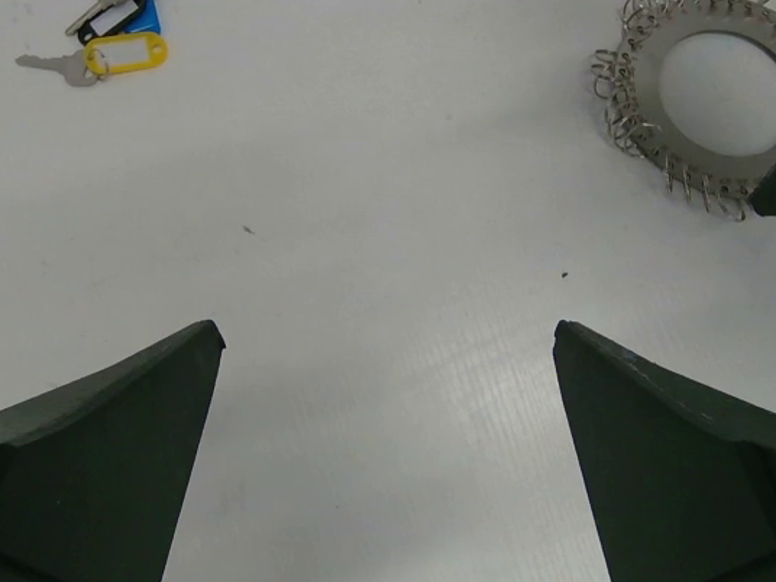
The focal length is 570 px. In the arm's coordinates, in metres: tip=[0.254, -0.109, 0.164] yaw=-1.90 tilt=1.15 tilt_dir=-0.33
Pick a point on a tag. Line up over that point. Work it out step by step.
Tag: pixel (125, 54)
Spot straight below the gripper: (387, 377)
Offset right in the picture: about -0.160 m
Offset up in the picture: about 0.190 m
Picture right, in the arm's axes = (cos(yaw), sin(yaw)) = (cos(-1.90), sin(-1.90)) = (-0.323, -0.946)
Picture up, in the arm's axes = (-sin(yaw), cos(yaw)) = (0.946, -0.323)
Move = offset right * picture right + offset up * picture up = -0.160 * (-0.323, -0.946) + 0.190 * (0.946, -0.323) = (0.231, 0.090) m
Goal = tip + move = (0.254, -0.109) + (0.231, 0.090) = (0.485, -0.019) m
Length of the move = sqrt(0.231^2 + 0.090^2) = 0.248 m
Lined up already (within 0.02 m)? 0.248 >= 0.02, so no
